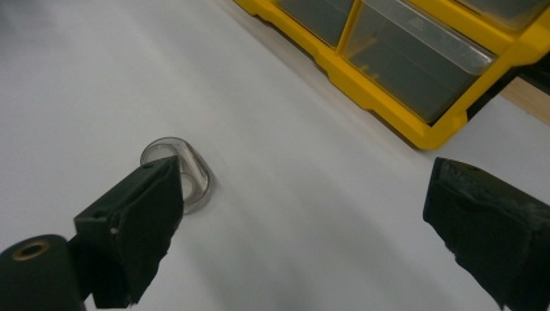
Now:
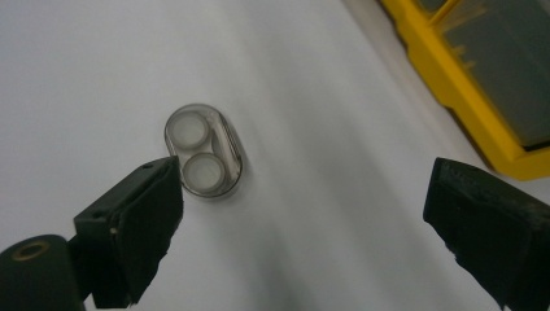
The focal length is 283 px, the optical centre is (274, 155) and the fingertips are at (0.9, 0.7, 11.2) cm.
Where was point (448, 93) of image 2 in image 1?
[366, 100]
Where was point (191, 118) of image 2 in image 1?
[162, 148]
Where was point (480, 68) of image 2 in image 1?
[383, 77]
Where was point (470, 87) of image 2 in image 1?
[379, 91]
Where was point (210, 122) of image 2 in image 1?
[179, 150]
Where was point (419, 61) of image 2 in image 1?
[338, 81]
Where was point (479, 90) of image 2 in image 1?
[386, 92]
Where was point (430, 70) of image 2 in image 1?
[348, 86]
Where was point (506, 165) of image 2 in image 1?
[421, 140]
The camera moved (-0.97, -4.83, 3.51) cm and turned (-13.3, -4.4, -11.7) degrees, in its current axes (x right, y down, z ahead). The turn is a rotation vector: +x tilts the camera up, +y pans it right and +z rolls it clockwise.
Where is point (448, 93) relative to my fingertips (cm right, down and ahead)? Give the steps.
Same point in image 1: (366, 100)
Lens distortion: small
Corrected for the turn = (366, 100) rotated by (13.3, 4.4, 11.7) degrees = (415, 50)
Parallax in y = 50 − 93 = -43 px
Pixels from centre = 50 − 155 = -105 px
Depth = (focal length × move down − pixels from centre × move ahead) / parallax = (283 × (-4.83) − (-105) × 3.51) / (-43) = (-1366.89 − (-368.55)) / (-43) = -998.34 / (-43) = 23.2 cm
Right of the camera = (x − centre x) × depth / focal length = (448 − 274) × 23.2 / 283 = 14.3 cm
Down from the camera = (y − centre y) × depth / focal length = (93 − 155) × 23.2 / 283 = -5.1 cm
From the fingertips = (right, down, depth) − fingertips = (14.3, -5.1, 23.2) − (0.9, 0.7, 11.2) = (13.4, -5.8, 12.0) cm
If I closed now, would that point be between the fingertips? no
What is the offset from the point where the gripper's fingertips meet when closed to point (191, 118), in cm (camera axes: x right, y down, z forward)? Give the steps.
Same point in image 1: (162, 148)
Lens distortion: small
Corrected for the turn = (162, 148) rotated by (13.3, 4.4, 11.7) degrees = (193, 61)
Parallax in y = 61 − 118 = -57 px
Pixels from centre = 61 − 155 = -94 px
Depth = (focal length × move down − pixels from centre × move ahead) / parallax = (283 × (-4.83) − (-94) × 3.51) / (-57) = (-1366.89 − (-329.94)) / (-57) = -1036.95 / (-57) = 18.2 cm
Right of the camera = (x − centre x) × depth / focal length = (191 − 274) × 18.2 / 283 = -5.3 cm
Down from the camera = (y − centre y) × depth / focal length = (118 − 155) × 18.2 / 283 = -2.4 cm
From the fingertips = (right, down, depth) − fingertips = (-5.3, -2.4, 18.2) − (0.9, 0.7, 11.2) = (-6.2, -3.1, 7.0) cm
If I closed now, would that point be between the fingertips? no
